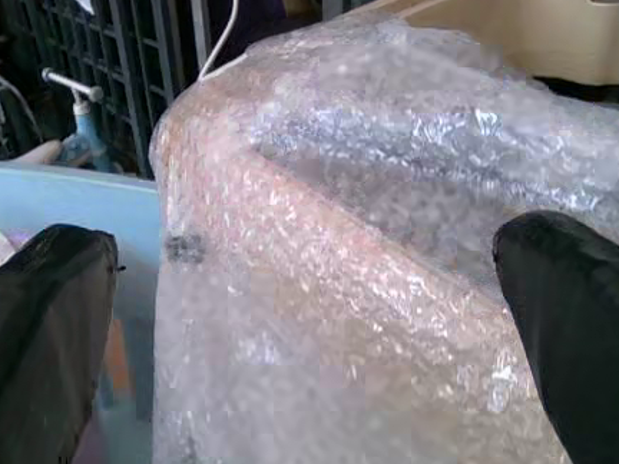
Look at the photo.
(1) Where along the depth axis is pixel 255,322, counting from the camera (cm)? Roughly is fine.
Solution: Roughly 29 centimeters
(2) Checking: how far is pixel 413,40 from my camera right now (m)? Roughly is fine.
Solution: Roughly 0.29 meters
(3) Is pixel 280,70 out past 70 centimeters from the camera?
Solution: Nope
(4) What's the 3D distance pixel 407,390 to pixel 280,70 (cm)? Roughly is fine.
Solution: Roughly 19 centimeters
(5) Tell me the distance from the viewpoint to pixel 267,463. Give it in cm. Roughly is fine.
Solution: Roughly 28 centimeters
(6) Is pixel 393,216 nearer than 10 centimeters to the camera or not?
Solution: Nope
